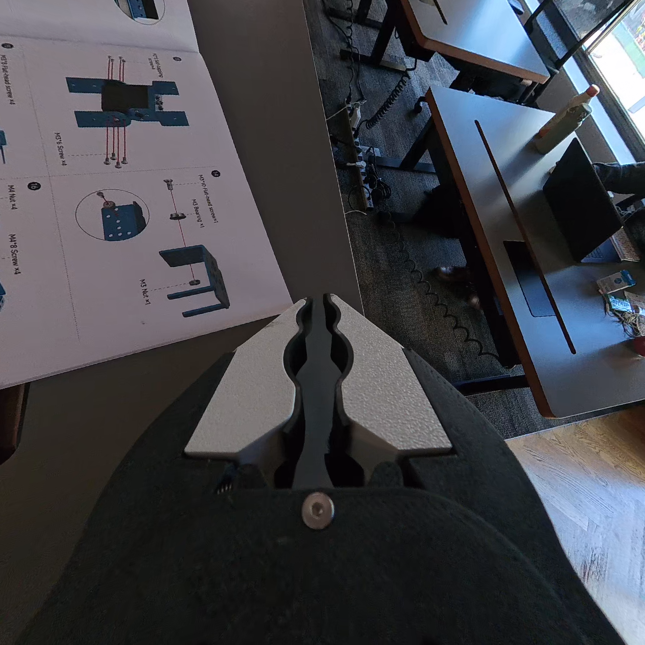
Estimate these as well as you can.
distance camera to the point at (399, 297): 146.4 centimetres
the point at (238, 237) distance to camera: 16.0 centimetres
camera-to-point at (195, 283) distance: 14.5 centimetres
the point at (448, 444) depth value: 6.5 centimetres
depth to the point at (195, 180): 16.4 centimetres
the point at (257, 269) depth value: 15.7 centimetres
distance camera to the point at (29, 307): 12.1 centimetres
